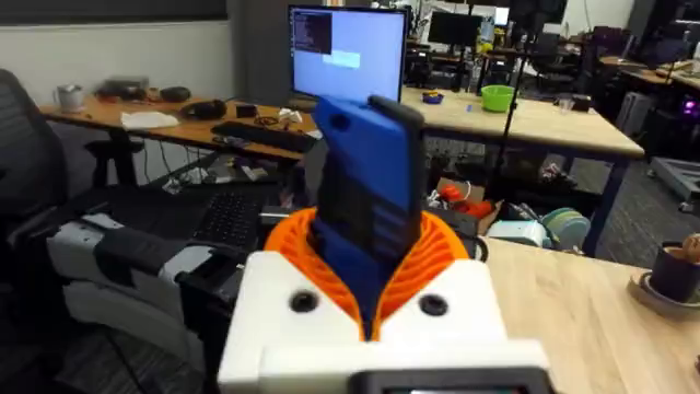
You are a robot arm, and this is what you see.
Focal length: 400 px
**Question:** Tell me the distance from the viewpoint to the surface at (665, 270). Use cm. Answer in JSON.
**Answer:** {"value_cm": 70.6}

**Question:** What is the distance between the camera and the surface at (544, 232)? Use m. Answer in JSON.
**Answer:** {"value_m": 0.993}

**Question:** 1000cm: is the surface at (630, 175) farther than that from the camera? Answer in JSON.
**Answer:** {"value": false}

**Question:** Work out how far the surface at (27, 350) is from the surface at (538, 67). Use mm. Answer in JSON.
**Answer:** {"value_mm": 6825}

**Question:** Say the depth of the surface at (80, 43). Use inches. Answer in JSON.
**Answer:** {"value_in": 98.3}

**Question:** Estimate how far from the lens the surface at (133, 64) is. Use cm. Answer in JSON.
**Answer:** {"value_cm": 295.4}

